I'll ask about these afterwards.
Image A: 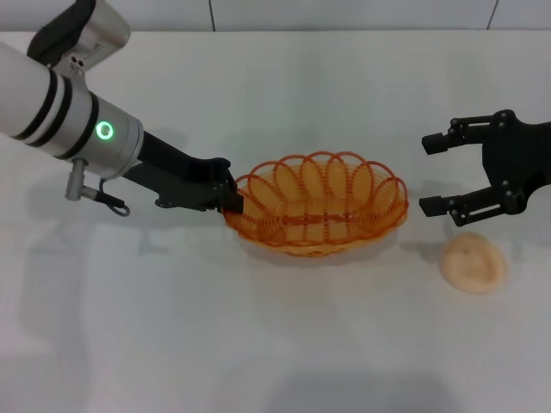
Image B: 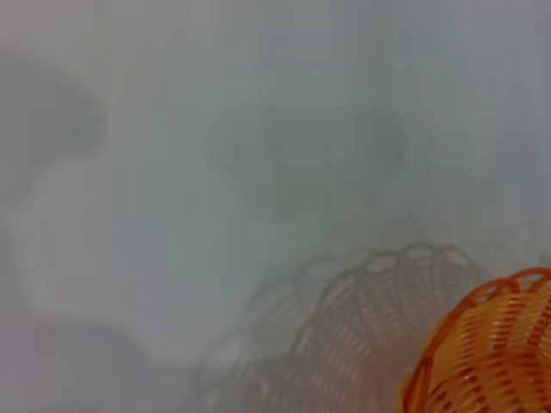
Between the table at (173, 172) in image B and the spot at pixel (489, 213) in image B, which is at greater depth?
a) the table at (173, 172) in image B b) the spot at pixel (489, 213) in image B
b)
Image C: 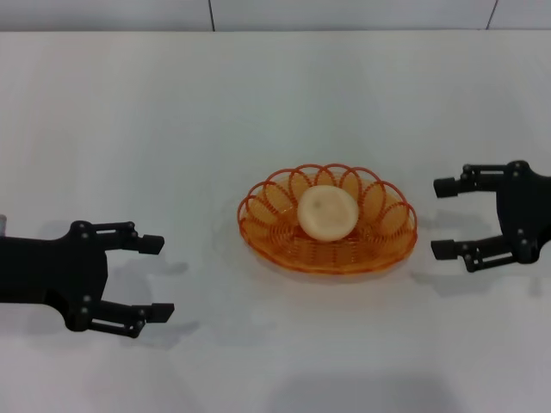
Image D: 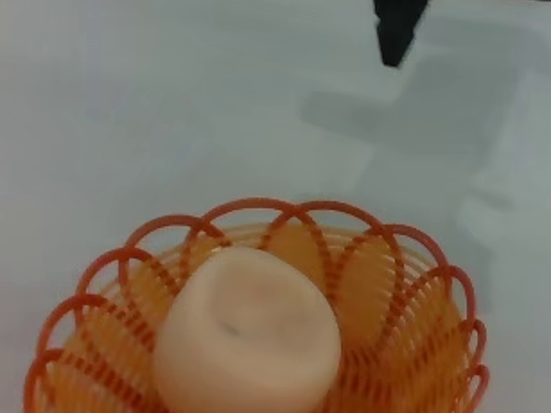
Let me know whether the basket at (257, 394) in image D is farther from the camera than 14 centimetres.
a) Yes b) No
a)
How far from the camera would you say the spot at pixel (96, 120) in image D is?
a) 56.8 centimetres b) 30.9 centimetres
a)
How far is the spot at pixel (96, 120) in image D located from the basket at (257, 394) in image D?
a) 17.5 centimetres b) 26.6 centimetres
b)
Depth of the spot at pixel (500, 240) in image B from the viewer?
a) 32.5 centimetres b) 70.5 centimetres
a)
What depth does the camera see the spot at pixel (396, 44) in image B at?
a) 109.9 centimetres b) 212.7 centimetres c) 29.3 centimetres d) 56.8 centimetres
c)
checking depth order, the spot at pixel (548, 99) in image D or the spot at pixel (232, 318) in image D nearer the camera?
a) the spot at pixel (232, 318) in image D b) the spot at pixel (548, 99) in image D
a)
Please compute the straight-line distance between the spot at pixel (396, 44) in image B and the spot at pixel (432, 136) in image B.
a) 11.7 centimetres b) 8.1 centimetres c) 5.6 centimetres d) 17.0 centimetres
c)
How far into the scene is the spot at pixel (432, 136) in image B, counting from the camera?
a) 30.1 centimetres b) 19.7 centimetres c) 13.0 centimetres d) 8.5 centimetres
a)
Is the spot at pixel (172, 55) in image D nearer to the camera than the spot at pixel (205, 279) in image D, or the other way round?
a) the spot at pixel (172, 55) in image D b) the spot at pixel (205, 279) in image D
b)
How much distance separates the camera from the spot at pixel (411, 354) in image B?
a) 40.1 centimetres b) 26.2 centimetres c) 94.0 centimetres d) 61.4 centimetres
b)
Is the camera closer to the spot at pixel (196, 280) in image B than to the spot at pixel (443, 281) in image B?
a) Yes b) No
a)
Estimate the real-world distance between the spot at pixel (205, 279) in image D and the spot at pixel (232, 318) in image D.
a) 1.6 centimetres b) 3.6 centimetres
a)
